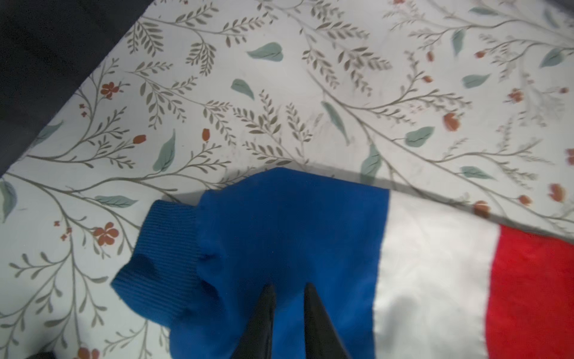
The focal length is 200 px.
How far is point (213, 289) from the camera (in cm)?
11.6
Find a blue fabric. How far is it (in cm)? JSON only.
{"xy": [216, 249], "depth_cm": 11.8}
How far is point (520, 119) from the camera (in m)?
0.186
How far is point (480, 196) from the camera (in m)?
0.169
